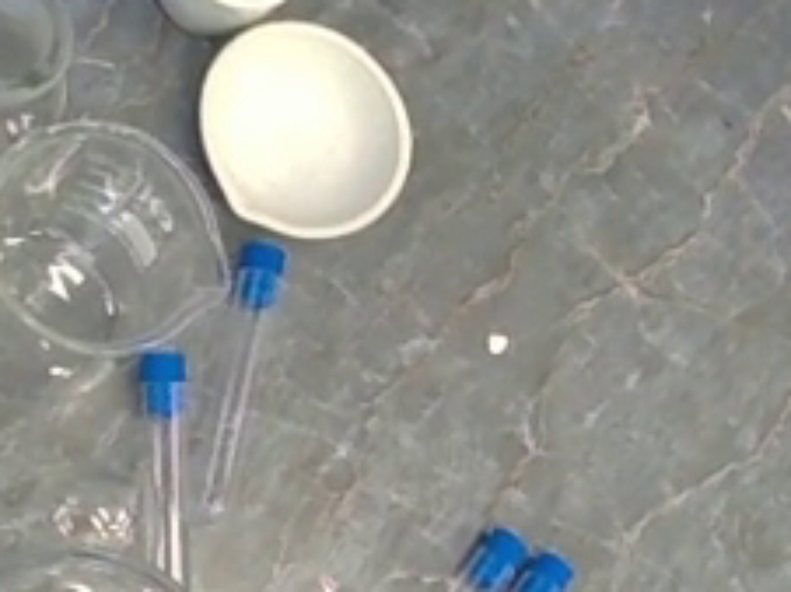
Is the blue cap at pixel [264, 257] neither right of the centre nor in the exact middle of the photo?
Answer: yes
Is it true that the blue cap at pixel [264, 257] is anywhere but the right half of the image?
Answer: yes
